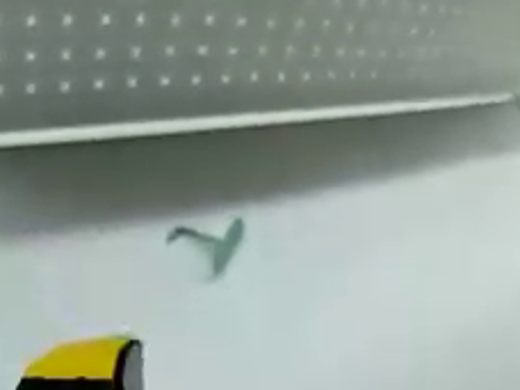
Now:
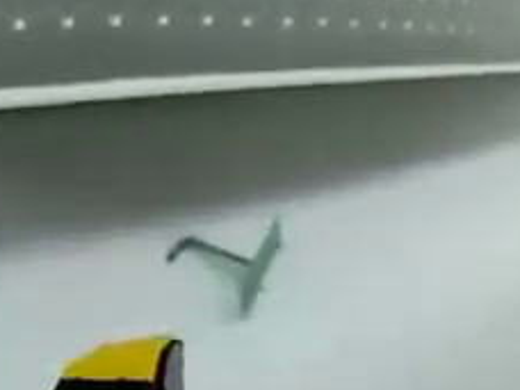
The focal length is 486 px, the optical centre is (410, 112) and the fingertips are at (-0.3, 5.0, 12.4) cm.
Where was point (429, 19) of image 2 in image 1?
[383, 59]
